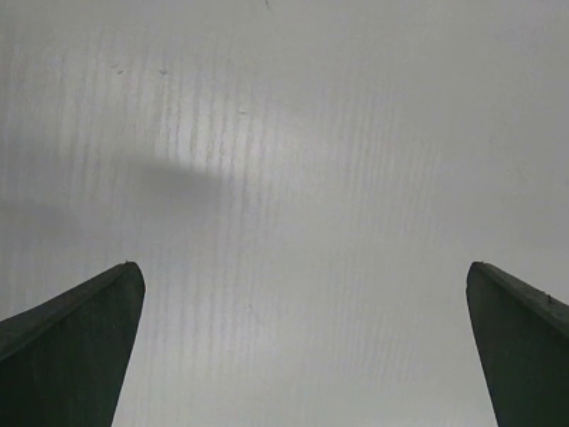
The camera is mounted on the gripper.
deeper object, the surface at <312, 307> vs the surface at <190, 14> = The surface at <312, 307>.
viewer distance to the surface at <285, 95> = 0.226 m.
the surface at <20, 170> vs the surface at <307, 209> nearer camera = The surface at <20, 170>.
